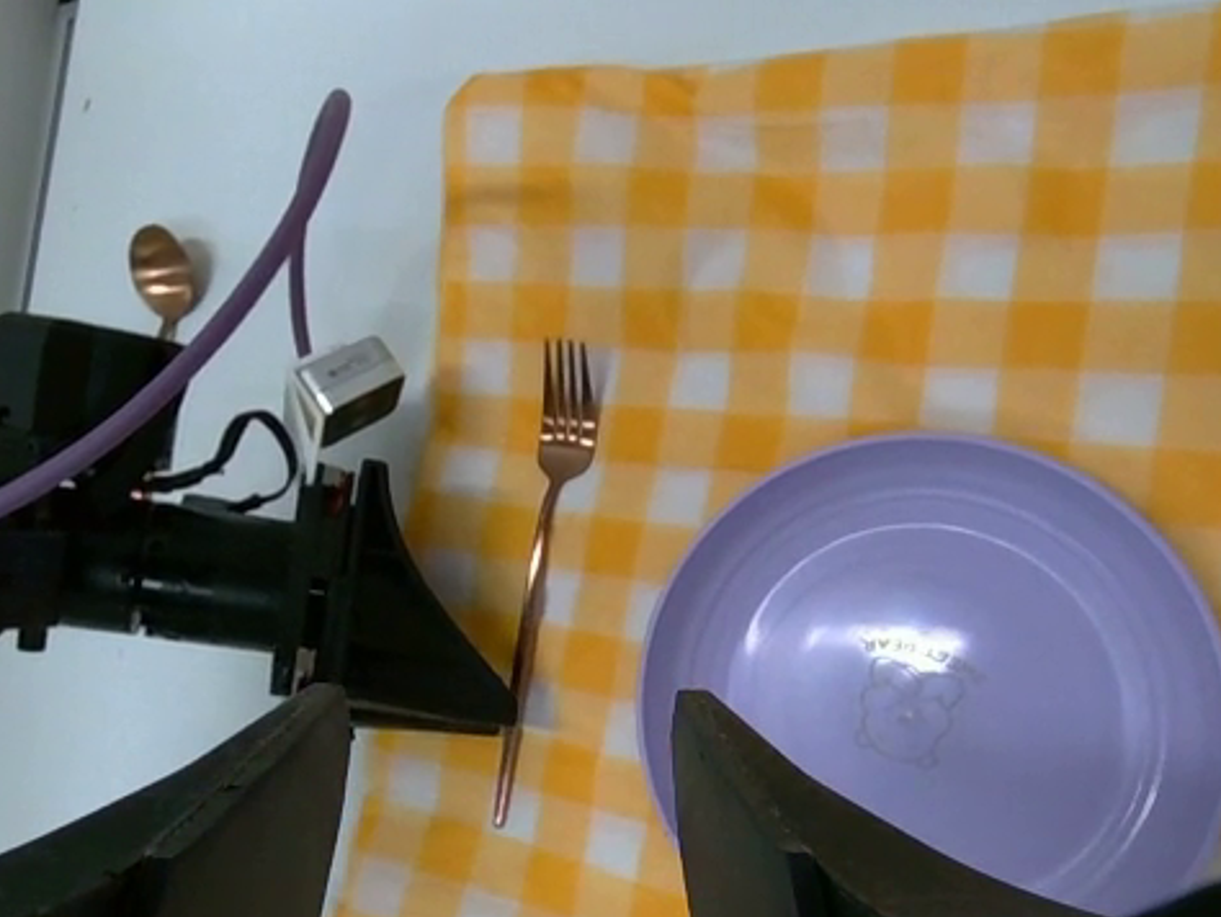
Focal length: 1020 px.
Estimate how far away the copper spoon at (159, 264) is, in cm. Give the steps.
Real size ≈ 5.2 cm
Edge pixels: (139, 229), (186, 312)
Size in pixels = √((186 - 139)² + (312 - 229)²) = 95 px
Distance from the camera = focal length · real size / size in pixels = 1020 · 5.2 / 95 = 55.8 cm
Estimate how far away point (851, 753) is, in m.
0.38
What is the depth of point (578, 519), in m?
0.45
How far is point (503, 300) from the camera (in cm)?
46.2
